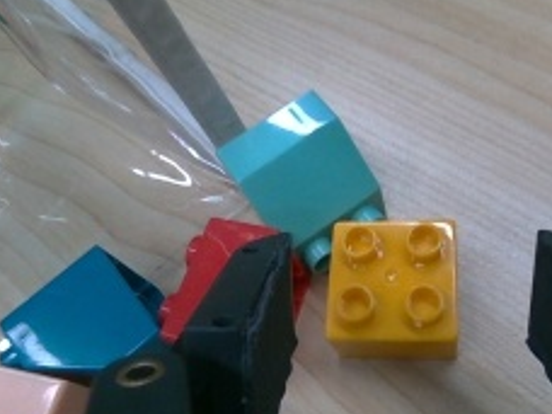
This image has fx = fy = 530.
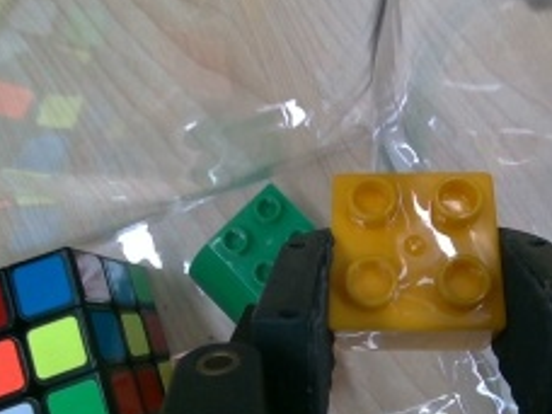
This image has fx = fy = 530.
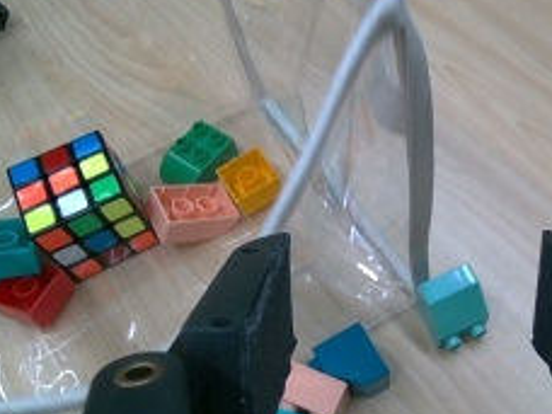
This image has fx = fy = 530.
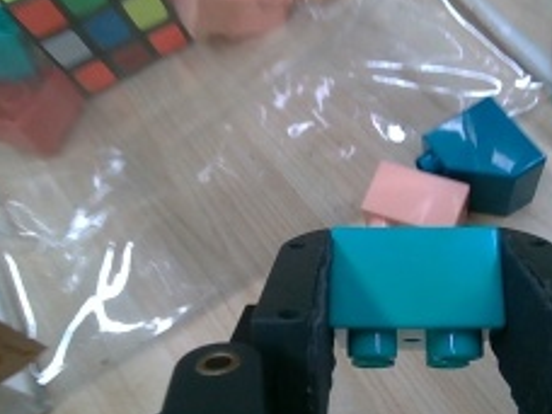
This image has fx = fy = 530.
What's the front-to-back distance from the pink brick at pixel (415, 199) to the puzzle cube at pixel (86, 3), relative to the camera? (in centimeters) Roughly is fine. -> The puzzle cube at pixel (86, 3) is farther from the camera than the pink brick at pixel (415, 199) by 7 cm.
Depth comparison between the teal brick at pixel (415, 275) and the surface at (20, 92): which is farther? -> Ranking the teal brick at pixel (415, 275) and the surface at (20, 92) by depth, the farther comes out as the surface at (20, 92).
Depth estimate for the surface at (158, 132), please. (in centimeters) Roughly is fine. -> The surface at (158, 132) sits 25 cm from the camera.
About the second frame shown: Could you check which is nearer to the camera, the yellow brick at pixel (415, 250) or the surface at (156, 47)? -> Of the yellow brick at pixel (415, 250) and the surface at (156, 47), the one in front from the camera's view is the yellow brick at pixel (415, 250).
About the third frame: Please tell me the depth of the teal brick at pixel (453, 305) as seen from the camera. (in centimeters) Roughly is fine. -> The camera sees the teal brick at pixel (453, 305) at a depth of 27 cm.
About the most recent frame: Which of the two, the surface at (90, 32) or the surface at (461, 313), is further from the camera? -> Depth comparison of the surface at (90, 32) and the surface at (461, 313): the farther is the surface at (90, 32).
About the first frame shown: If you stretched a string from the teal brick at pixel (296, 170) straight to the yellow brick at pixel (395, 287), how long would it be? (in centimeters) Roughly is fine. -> Straight-line distance, the teal brick at pixel (296, 170) to the yellow brick at pixel (395, 287): 4 cm.
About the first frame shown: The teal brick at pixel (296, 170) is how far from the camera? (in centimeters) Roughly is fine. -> Measured from the camera, the teal brick at pixel (296, 170) is 14 cm away.
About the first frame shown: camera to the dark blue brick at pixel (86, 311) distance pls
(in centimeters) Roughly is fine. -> In camera coordinates, the dark blue brick at pixel (86, 311) has a depth of 13 cm.
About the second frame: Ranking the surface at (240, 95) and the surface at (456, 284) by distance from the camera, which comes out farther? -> Of the pair the surface at (240, 95) and the surface at (456, 284), the one farther out is the surface at (240, 95).
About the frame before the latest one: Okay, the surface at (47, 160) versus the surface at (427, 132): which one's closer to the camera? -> For the surface at (47, 160) versus the surface at (427, 132), closer to the camera is the surface at (427, 132).
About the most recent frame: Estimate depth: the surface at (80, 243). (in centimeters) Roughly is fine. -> Looking through the camera, the surface at (80, 243) is about 24 cm away.
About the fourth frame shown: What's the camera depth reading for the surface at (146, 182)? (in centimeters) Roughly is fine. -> The camera is separated from the surface at (146, 182) by 24 cm.
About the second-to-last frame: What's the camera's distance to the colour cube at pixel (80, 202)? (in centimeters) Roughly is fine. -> The z-distance from the camera to the colour cube at pixel (80, 202) is 31 cm.
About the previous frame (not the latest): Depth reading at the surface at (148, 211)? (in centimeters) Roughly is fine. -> The depth of the surface at (148, 211) is 34 cm.
